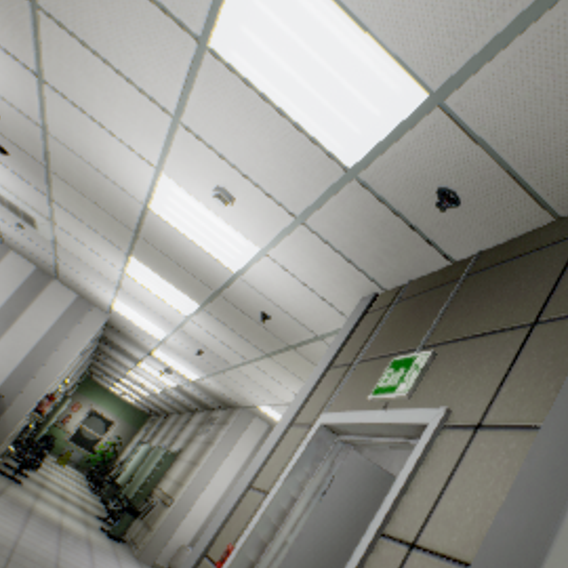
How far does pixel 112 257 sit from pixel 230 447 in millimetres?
5529

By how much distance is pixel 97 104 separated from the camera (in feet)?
17.6

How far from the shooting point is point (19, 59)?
5.56 meters

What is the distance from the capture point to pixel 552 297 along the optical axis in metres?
2.58

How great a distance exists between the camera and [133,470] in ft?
69.2

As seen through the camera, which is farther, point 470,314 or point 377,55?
point 470,314

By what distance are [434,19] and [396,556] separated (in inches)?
79.6

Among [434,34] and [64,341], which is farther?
[64,341]

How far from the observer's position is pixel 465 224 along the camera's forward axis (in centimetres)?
359

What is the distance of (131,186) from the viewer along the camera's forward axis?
6422mm

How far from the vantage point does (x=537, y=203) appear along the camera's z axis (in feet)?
10.1

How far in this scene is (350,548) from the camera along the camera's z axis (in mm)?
3853

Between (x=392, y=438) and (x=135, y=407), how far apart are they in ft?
92.1

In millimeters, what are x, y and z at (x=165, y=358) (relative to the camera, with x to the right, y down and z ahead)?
(-2177, 1523, 13881)

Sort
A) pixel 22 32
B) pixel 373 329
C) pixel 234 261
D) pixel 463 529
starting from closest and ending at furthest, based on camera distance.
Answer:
pixel 463 529
pixel 373 329
pixel 22 32
pixel 234 261

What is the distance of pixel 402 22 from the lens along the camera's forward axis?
9.04 feet

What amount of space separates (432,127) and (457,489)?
1705mm

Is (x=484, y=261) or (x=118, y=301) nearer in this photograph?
(x=484, y=261)

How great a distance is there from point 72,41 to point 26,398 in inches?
359

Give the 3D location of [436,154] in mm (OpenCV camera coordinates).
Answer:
(761, -625, 3280)

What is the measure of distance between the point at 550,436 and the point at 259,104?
2656mm

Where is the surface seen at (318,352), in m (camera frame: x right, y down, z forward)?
(0.42, 0.76, 7.31)

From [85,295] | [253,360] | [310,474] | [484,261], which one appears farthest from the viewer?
[85,295]
